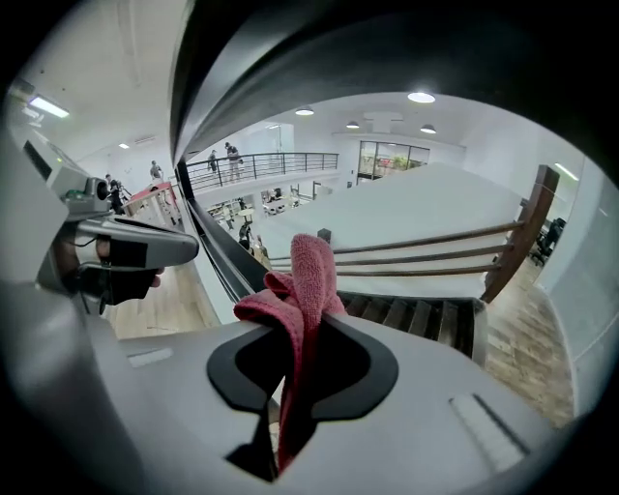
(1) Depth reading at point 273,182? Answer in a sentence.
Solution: The camera is 4.63 m from point 273,182.
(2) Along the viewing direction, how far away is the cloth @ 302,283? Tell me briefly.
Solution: Somewhere near 0.09 m.
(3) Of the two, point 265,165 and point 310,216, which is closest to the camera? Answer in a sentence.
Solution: Point 310,216 is closer to the camera.
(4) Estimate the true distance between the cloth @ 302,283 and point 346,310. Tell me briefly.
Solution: Close to 1.68 m.
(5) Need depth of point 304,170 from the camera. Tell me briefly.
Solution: 5.66 m from the camera.
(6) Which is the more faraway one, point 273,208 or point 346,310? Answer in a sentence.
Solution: Point 273,208 is the farther one.
